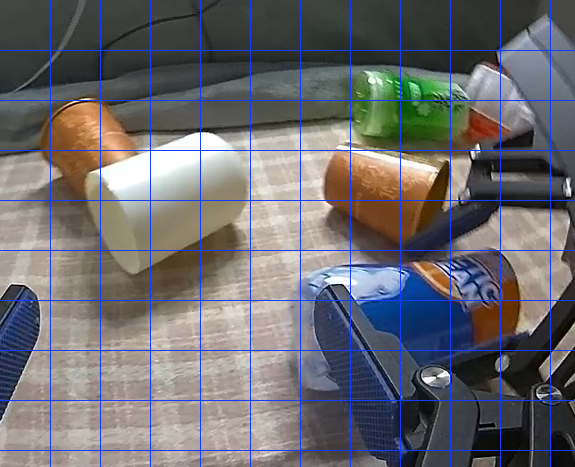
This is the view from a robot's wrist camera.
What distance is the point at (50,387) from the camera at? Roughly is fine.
Approximately 8 inches.
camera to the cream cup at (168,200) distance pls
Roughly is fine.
Roughly 10 inches from the viewpoint.
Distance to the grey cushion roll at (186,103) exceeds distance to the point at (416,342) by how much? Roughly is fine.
Approximately 8 inches.
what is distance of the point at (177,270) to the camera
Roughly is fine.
Depth: 11 inches.
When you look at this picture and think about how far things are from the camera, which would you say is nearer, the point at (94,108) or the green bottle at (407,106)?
Closer: the point at (94,108)
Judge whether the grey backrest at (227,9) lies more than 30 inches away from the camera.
No
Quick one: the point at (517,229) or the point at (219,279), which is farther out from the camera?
The farther one is the point at (517,229).
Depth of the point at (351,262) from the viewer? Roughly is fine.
Maybe 12 inches.
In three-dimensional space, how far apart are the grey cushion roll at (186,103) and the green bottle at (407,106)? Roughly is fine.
approx 9 inches
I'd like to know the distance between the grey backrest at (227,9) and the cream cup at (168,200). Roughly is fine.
Just about 10 inches.
